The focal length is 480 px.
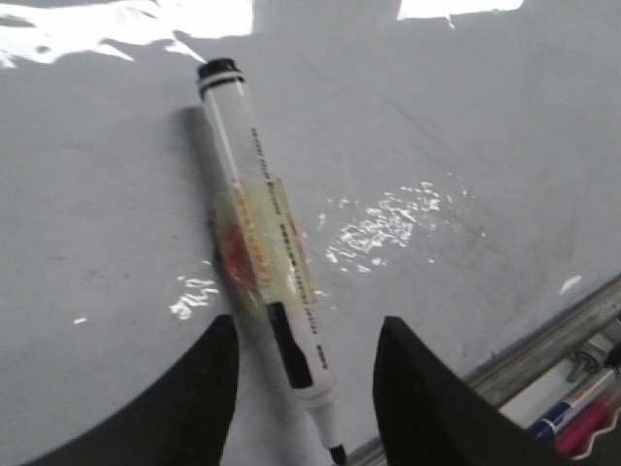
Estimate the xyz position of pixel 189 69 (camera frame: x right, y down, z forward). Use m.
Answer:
(-0.044, -0.052, 0.173)

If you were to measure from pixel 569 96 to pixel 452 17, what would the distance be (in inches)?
4.05

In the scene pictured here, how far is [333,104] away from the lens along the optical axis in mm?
204

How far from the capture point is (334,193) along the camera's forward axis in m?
0.198

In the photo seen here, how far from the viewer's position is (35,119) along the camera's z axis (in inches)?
5.75

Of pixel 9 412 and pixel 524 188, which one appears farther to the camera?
pixel 524 188

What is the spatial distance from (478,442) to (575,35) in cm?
32.5

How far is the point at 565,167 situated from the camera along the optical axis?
286 millimetres

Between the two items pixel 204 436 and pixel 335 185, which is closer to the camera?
pixel 204 436

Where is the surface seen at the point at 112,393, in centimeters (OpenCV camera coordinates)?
(-6.0, 5.4, 14.6)

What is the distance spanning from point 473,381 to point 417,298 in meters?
0.048

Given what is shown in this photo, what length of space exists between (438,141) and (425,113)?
1.5 centimetres

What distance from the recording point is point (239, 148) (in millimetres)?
152

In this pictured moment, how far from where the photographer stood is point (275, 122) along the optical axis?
18.8cm

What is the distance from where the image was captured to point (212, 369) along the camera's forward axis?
0.087 m

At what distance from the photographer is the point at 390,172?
0.704 feet

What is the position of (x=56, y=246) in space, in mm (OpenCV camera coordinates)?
(-76, 10, 144)

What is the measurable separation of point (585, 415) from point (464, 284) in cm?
27.3

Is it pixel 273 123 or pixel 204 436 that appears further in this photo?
pixel 273 123

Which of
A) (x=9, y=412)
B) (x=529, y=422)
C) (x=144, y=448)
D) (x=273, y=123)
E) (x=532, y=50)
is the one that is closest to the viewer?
(x=144, y=448)

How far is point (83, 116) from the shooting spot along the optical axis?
153 millimetres

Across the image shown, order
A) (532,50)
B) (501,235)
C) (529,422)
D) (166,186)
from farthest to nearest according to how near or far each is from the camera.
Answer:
(529,422), (532,50), (501,235), (166,186)

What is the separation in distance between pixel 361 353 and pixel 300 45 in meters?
0.129
